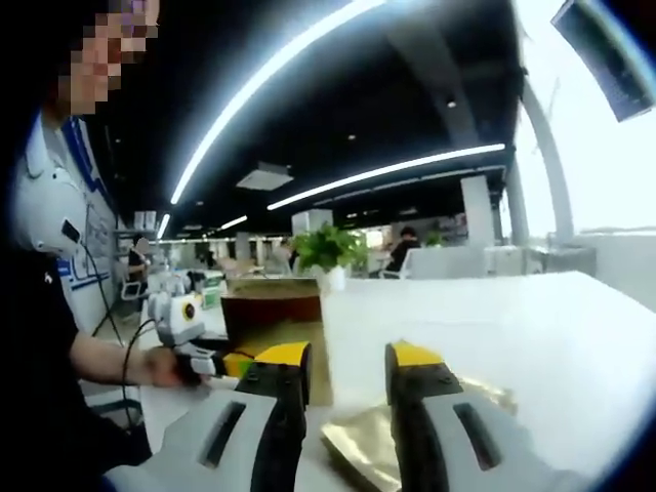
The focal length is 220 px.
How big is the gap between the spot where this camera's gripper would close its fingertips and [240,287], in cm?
17.8

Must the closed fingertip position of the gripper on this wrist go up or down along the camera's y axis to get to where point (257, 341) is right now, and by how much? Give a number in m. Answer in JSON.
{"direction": "down", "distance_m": 0.056}

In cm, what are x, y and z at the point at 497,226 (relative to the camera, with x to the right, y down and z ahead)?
(386.7, -52.1, 453.5)

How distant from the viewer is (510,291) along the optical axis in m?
0.592

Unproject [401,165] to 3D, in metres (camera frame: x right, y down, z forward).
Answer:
(1.101, -1.592, 3.977)

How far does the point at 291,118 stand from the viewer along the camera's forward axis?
2561mm

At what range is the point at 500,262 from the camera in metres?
2.309

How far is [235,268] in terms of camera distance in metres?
1.459

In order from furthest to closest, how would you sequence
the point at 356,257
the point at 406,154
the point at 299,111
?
the point at 406,154 > the point at 299,111 > the point at 356,257

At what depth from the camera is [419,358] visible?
89mm

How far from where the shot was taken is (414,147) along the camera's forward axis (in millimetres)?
3525

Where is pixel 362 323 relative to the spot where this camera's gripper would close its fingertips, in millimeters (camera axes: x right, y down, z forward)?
(34, 149, 426)

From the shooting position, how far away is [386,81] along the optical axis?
2025mm

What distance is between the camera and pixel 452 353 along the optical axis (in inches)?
12.53

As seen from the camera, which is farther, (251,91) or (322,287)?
(251,91)

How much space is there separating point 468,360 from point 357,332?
10.72 inches

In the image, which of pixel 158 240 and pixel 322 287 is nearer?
pixel 322 287

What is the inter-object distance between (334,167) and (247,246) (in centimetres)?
289.5

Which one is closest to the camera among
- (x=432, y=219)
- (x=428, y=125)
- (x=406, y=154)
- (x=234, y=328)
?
(x=234, y=328)

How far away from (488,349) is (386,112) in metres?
3.136

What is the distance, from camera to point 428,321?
1.633 feet

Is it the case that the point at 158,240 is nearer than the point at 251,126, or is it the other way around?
the point at 251,126

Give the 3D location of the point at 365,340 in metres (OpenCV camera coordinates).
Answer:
(0.043, 0.202, 0.435)

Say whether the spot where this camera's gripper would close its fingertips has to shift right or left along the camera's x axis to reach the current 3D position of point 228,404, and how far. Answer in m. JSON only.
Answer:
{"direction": "left", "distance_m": 0.051}

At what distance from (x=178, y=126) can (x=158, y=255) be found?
11.830 feet

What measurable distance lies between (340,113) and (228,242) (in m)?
4.144

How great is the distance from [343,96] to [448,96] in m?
1.432
